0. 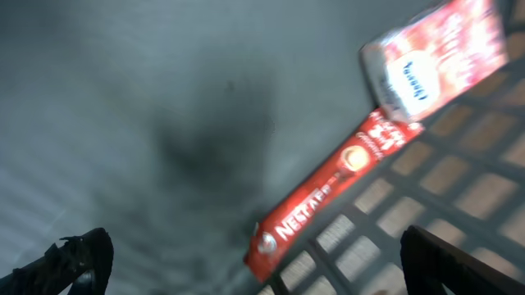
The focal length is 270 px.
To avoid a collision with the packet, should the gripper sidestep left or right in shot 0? left
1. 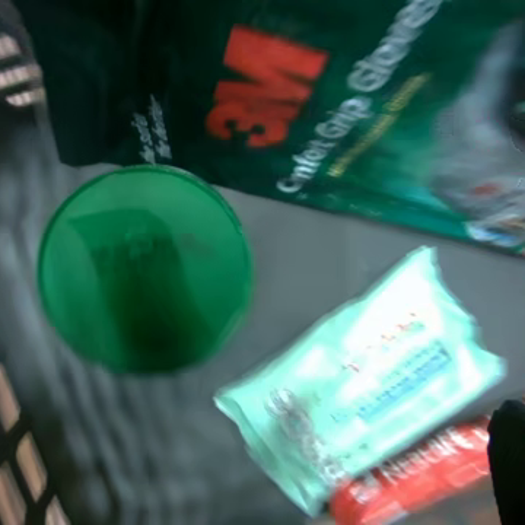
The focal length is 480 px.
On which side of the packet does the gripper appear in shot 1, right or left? left
